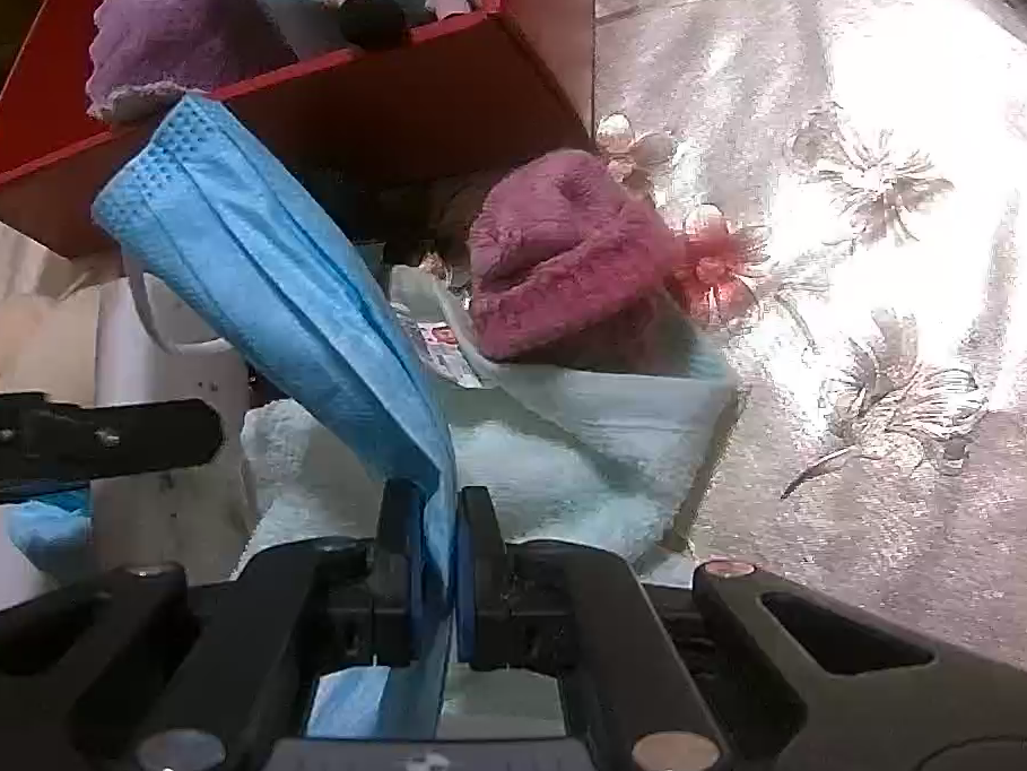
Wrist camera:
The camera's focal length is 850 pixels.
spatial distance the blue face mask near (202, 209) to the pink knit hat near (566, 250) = 4 in.
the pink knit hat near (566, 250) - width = 2 in.
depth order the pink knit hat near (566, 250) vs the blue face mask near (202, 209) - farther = The pink knit hat.
